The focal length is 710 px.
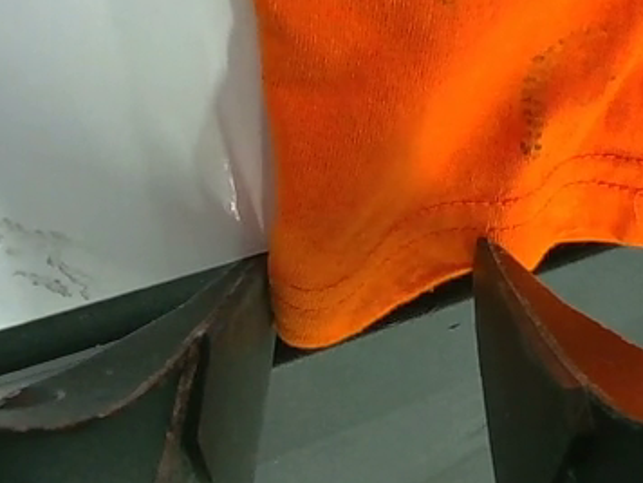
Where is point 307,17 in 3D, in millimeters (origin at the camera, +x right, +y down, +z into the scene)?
(-2, -34, 106)

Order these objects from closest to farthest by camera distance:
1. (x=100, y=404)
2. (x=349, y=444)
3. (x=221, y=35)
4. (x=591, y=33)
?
(x=100, y=404) → (x=221, y=35) → (x=591, y=33) → (x=349, y=444)

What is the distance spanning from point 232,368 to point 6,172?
4.4 centimetres

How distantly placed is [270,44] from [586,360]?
65 millimetres

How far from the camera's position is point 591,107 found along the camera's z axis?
0.137 m

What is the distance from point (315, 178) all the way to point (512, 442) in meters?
0.053

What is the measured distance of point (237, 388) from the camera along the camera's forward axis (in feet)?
0.373

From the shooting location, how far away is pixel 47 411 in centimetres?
7.1

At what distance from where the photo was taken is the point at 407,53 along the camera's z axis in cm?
11.2

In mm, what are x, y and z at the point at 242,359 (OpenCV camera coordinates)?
(-12, 18, 116)

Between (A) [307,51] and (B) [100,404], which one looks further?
(A) [307,51]

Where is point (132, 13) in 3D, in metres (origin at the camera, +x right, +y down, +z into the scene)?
(-0.027, -0.032, 0.100)

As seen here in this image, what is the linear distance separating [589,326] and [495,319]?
0.077 feet

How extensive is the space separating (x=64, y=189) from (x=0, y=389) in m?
0.045

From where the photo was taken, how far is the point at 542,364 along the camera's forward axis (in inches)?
3.43

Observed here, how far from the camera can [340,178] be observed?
122mm

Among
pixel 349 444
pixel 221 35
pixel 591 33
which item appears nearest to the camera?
pixel 221 35

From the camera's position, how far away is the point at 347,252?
5.27 inches

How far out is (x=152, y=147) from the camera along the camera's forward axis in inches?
4.53

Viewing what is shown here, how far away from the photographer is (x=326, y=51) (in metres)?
0.110

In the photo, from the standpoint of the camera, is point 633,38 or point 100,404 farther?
point 633,38

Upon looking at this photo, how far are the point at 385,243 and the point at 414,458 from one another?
0.096 metres

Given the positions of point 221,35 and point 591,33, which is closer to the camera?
point 221,35
